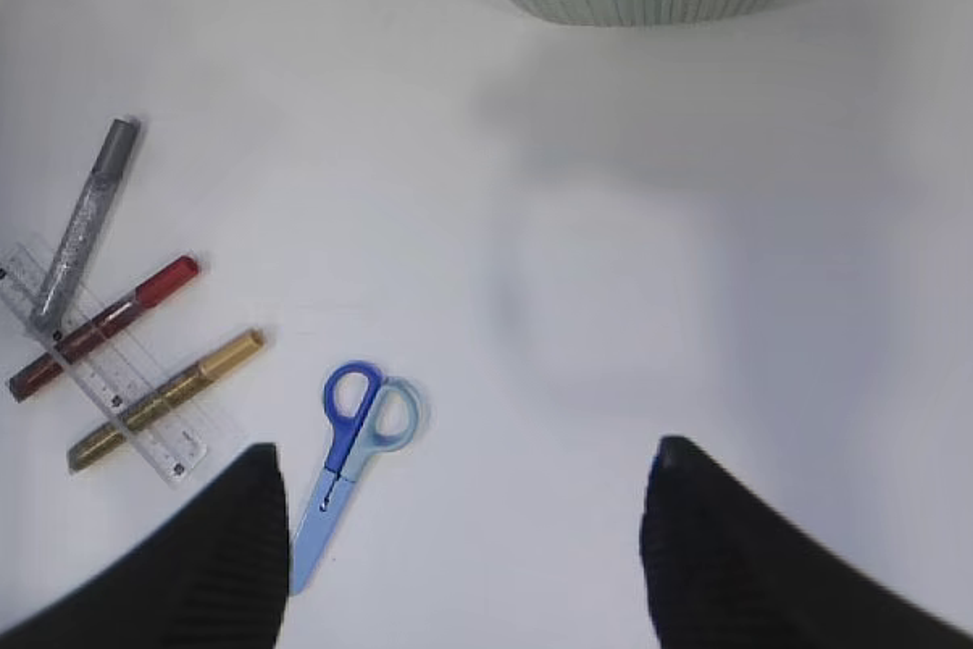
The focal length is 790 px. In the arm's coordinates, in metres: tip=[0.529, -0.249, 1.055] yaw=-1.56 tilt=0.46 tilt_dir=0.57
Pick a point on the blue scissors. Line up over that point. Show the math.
Blue scissors: at (359, 439)
Where the gripper would land: (591, 325)
Offset right in the picture ≈ -0.115 m
Offset up in the picture ≈ -0.060 m
Picture right, in the arm's axes = (cos(yaw), sin(yaw)) = (cos(-1.56), sin(-1.56)) = (0.011, -1.000)
Picture up, in the arm's axes = (-sin(yaw), cos(yaw)) = (1.000, 0.011)
Move = offset right · picture right + offset up · picture up = -0.115 · (0.011, -1.000) + (-0.060) · (1.000, 0.011) = (-0.061, 0.114) m
New position = tip + move = (0.529, -0.249) + (-0.061, 0.114) = (0.468, -0.135) m
Distance to move = √((-0.061)² + 0.114²) = 0.129 m
Lined up already (within 0.02 m)? 0.129 ≥ 0.02, so no
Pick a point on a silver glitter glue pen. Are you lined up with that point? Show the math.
Silver glitter glue pen: at (71, 257)
Where the gripper would land: (591, 325)
Offset right in the picture ≈ -0.283 m
Offset up in the picture ≈ 0.033 m
Picture right, in the arm's axes = (cos(yaw), sin(yaw)) = (cos(-1.56), sin(-1.56)) = (0.011, -1.000)
Picture up, in the arm's axes = (-sin(yaw), cos(yaw)) = (1.000, 0.011)
Move = offset right · picture right + offset up · picture up = -0.283 · (0.011, -1.000) + 0.033 · (1.000, 0.011) = (0.030, 0.283) m
New position = tip + move = (0.529, -0.249) + (0.030, 0.283) = (0.559, 0.034) m
Distance to move = √(0.030² + 0.283²) = 0.285 m
Lined up (within 0.02 m)? 0.285 ≥ 0.02, so no
